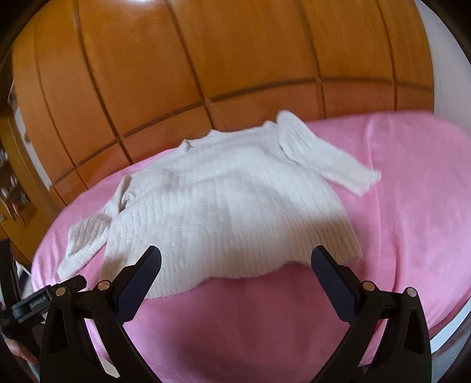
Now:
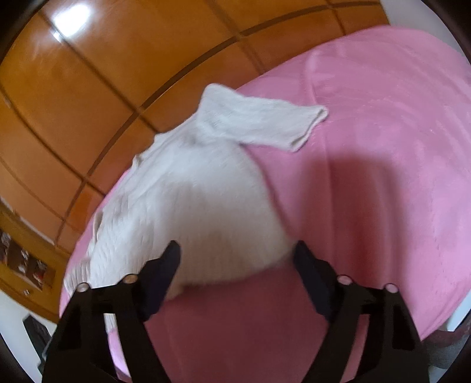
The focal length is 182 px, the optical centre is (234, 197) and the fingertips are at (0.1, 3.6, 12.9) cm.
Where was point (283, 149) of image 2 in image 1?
[352, 192]
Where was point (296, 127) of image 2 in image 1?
[361, 180]
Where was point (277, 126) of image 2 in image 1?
[348, 174]
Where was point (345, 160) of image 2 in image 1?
[388, 214]
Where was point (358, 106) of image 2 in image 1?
[398, 180]
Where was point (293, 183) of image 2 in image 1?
[360, 218]
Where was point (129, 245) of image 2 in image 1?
[185, 219]
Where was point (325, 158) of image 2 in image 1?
[378, 209]
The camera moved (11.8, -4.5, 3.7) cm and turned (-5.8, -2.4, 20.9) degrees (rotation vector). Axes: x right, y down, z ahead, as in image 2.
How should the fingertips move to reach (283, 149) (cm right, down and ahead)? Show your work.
Same point in image 1: (352, 192)
Lens distortion: too large to triangulate
Estimated depth: about 19.1 cm
Right of the camera: about 5.4 cm
Down from the camera: about -5.3 cm
From the fingertips = (right, down, depth) - fingertips = (5.4, -5.3, 19.1) - (0.1, 3.6, 12.9) = (5.3, -8.9, 6.2) cm
Between the fingers? no
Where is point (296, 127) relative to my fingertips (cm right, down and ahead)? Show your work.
Same point in image 1: (361, 180)
Lens distortion: too large to triangulate
Estimated depth: about 19.1 cm
Right of the camera: about 7.2 cm
Down from the camera: about -8.2 cm
From the fingertips = (right, down, depth) - fingertips = (7.2, -8.2, 19.1) - (0.1, 3.6, 12.9) = (7.1, -11.8, 6.2) cm
Between the fingers? no
